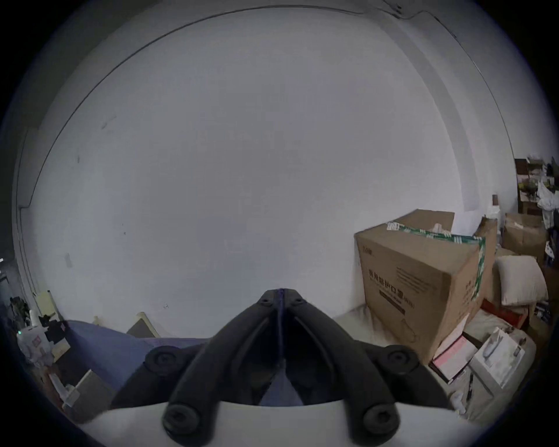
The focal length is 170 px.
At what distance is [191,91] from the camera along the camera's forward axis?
671 mm

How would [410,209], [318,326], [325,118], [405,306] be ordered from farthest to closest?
[410,209] → [325,118] → [405,306] → [318,326]

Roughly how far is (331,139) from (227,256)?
2.677 feet

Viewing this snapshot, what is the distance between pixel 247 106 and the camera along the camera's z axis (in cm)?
71.3

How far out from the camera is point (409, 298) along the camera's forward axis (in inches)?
18.55

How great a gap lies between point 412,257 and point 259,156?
2.558ft

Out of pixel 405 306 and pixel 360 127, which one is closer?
pixel 405 306

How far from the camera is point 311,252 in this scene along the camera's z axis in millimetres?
849

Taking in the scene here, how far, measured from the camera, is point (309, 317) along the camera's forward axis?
0.240ft

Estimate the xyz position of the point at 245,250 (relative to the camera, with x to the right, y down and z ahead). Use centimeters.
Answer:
(-17.1, 13.7, 82.2)

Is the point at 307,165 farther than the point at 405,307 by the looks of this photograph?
Yes

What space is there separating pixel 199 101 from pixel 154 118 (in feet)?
1.030

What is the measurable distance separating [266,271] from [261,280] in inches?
2.49

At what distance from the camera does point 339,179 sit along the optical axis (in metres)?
0.798

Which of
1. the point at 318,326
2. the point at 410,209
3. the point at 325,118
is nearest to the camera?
the point at 318,326

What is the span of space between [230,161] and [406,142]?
1.068m

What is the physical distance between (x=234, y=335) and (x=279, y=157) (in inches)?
31.47

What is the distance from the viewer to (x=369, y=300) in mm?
856

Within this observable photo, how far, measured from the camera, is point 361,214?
83.4cm

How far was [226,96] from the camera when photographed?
2.282 feet

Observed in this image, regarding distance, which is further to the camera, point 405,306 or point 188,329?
point 188,329

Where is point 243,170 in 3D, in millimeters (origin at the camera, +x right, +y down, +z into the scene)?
(-175, -260, 766)

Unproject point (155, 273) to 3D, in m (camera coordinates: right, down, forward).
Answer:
(-0.756, 0.302, 0.800)
